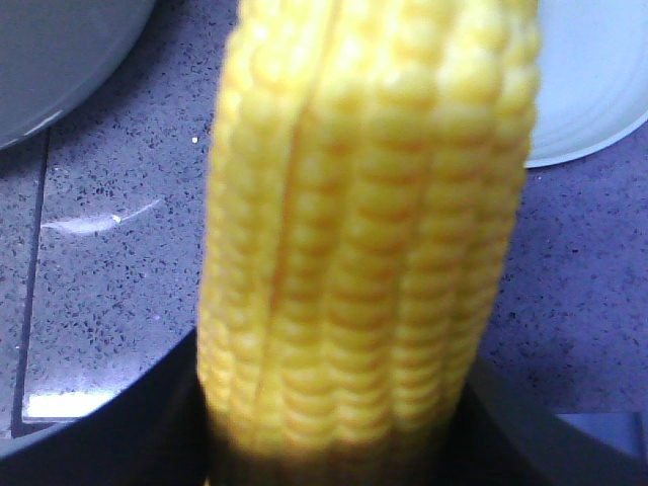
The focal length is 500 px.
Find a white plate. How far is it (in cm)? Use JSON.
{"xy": [592, 96], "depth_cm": 25.3}
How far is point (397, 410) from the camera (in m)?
0.080
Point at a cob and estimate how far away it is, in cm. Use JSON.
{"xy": [375, 122], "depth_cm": 6.3}
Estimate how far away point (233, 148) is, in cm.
6.8
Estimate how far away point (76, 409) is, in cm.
22.6
